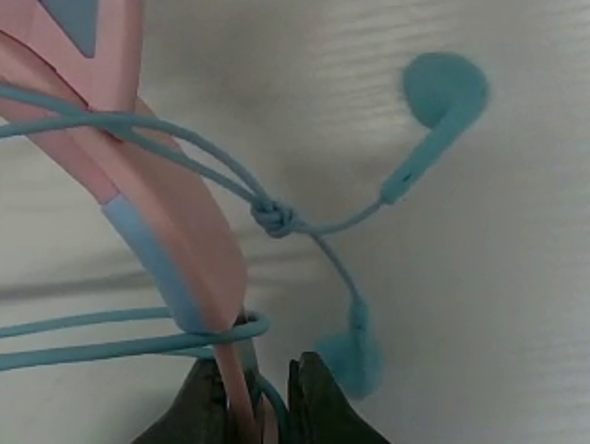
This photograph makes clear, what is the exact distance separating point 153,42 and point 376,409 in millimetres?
101

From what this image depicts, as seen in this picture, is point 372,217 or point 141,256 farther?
point 372,217

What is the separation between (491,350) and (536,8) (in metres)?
0.07

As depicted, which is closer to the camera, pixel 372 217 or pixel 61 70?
pixel 61 70

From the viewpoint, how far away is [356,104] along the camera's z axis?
0.531 ft

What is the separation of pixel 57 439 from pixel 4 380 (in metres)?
0.02

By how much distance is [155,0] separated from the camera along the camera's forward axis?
0.552ft

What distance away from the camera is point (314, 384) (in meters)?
0.12

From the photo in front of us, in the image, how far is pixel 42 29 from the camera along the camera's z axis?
92 millimetres

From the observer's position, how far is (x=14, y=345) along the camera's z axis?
0.20 m

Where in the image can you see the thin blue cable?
(269, 213)

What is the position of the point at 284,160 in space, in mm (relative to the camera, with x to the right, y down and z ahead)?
(-2, -14, 169)

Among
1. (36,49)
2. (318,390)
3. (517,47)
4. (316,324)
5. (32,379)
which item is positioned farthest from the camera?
(32,379)

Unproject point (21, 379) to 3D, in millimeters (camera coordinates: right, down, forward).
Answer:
(-77, 44, 203)

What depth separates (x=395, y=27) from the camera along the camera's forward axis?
0.16 metres

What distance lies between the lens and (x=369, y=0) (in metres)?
0.16

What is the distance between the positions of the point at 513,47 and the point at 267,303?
0.258ft

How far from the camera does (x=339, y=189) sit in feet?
0.55
